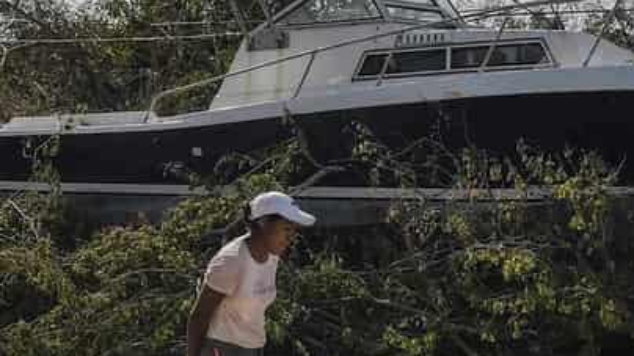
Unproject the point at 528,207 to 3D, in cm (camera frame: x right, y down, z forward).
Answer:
(134, 19, 772)

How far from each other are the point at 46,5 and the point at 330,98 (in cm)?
879

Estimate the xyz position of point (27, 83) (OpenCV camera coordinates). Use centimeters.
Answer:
(-366, -119, 1519)

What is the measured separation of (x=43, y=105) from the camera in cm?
1466

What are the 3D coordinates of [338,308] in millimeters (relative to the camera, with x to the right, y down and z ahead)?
(134, 826, 7699)

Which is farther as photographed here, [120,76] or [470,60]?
[120,76]

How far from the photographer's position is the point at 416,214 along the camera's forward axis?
8059mm

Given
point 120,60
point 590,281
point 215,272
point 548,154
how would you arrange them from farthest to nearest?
1. point 120,60
2. point 548,154
3. point 590,281
4. point 215,272

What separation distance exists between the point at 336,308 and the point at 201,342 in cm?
297

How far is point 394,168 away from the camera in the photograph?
8656 mm

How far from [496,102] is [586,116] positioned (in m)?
0.62

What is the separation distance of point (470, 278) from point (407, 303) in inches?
17.6

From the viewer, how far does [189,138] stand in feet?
33.0

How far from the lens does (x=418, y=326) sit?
24.5ft

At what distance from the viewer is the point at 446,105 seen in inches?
341

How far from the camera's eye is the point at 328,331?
7.62 meters

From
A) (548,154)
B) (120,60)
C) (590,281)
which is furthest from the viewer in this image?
(120,60)

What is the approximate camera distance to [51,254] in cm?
896

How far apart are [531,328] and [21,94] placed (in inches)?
368

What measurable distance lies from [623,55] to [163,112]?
15.4ft

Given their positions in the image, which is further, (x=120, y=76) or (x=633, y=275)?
(x=120, y=76)

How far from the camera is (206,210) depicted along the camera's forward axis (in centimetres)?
868

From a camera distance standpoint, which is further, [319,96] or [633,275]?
[319,96]
